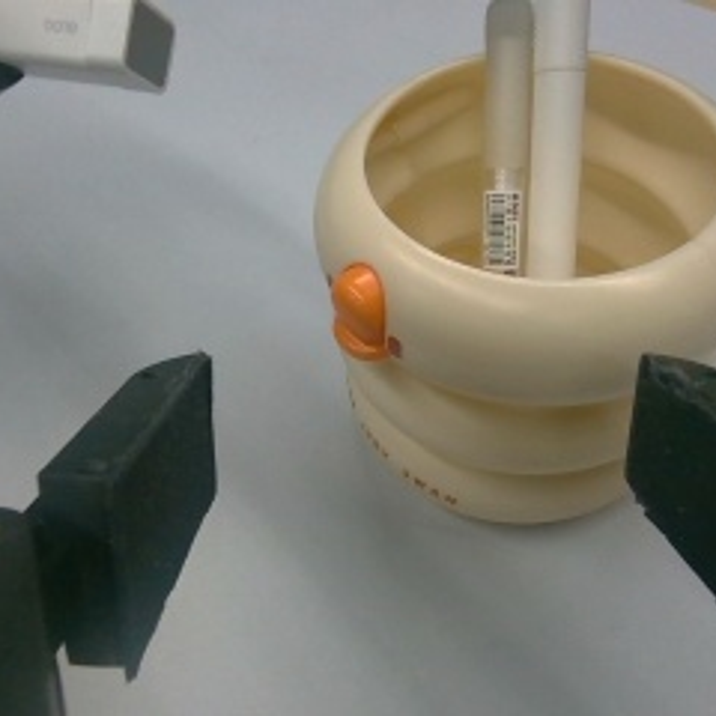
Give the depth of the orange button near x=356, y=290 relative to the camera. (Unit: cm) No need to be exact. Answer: The camera is 13 centimetres from the orange button near x=356, y=290.
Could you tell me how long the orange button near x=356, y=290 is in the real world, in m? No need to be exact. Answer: It's about 0.02 metres long.
